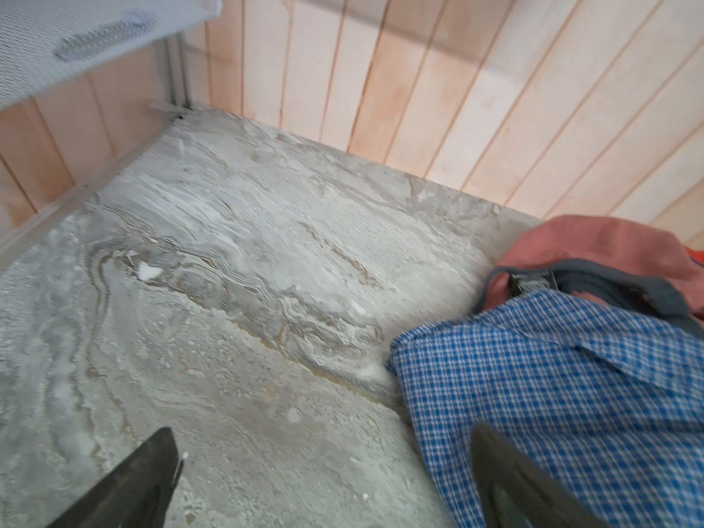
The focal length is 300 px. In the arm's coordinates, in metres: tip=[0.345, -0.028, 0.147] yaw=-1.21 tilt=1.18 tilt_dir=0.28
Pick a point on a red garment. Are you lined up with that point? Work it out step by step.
Red garment: at (622, 244)
Spot straight below the gripper: (281, 494)
Error right in the picture ≈ 0.298 m
Error up in the picture ≈ 0.173 m
Picture right, in the arm's axes = (cos(yaw), sin(yaw)) = (cos(-1.21), sin(-1.21)) = (0.353, -0.936)
Picture up, in the arm's axes = (-sin(yaw), cos(yaw)) = (0.936, 0.353)
Move = error right × picture right + error up × picture up = 0.298 × (0.353, -0.936) + 0.173 × (0.936, 0.353) = (0.267, -0.218) m
Goal = tip + move = (0.345, -0.028) + (0.267, -0.218) = (0.612, -0.246) m
Length of the move = √(0.267² + (-0.218)²) = 0.345 m
Lined up (within 0.02 m)? 0.345 ≥ 0.02, so no
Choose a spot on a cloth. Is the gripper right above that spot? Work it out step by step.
Cloth: at (622, 402)
Spot straight below the gripper: (281, 494)
Error right in the picture ≈ 0.188 m
Error up in the picture ≈ 0.033 m
Picture right, in the arm's axes = (cos(yaw), sin(yaw)) = (cos(-1.21), sin(-1.21)) = (0.353, -0.936)
Picture up, in the arm's axes = (-sin(yaw), cos(yaw)) = (0.936, 0.353)
Move = error right × picture right + error up × picture up = 0.188 × (0.353, -0.936) + 0.033 × (0.936, 0.353) = (0.097, -0.164) m
Goal = tip + move = (0.345, -0.028) + (0.097, -0.164) = (0.442, -0.192) m
Length of the move = √(0.097² + (-0.164)²) = 0.191 m
Lined up (within 0.02 m)? 0.191 ≥ 0.02, so no
